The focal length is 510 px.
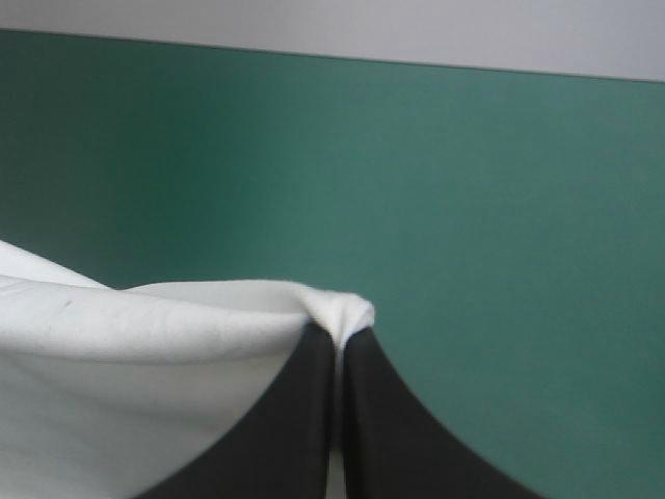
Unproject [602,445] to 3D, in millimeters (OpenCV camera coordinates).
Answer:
(219, 178, 420)

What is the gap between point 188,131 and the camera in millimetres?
528

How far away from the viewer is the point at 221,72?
0.557 metres

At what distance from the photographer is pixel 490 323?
46.0 cm

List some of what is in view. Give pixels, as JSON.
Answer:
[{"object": "T-shirt", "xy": [136, 365]}]

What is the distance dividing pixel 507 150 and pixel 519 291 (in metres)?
0.147

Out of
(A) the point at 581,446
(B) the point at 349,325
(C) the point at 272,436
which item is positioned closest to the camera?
(C) the point at 272,436

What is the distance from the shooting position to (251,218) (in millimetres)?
495

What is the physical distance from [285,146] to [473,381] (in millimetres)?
284

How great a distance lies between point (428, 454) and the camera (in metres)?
0.069

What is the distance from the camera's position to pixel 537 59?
1.753 ft

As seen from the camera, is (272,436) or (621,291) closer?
(272,436)

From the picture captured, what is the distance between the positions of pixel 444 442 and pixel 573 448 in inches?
16.42

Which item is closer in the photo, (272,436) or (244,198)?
(272,436)

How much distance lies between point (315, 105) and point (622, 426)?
15.96 inches

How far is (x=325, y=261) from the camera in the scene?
48.1cm

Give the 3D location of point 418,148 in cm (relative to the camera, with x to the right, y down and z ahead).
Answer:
(8.8, -7.9, 52.3)

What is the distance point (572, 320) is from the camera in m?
0.461
